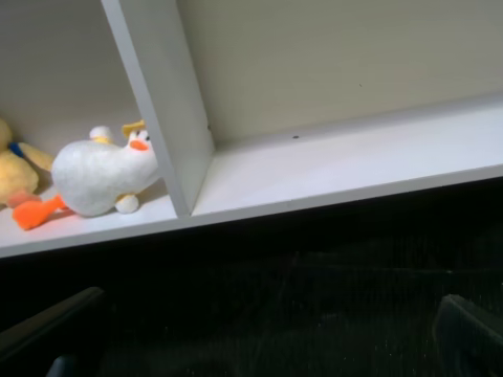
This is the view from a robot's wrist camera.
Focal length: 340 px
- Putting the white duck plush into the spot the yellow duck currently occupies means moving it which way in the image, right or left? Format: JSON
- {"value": "left"}
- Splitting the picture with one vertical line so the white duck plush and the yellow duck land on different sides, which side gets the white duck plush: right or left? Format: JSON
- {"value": "right"}
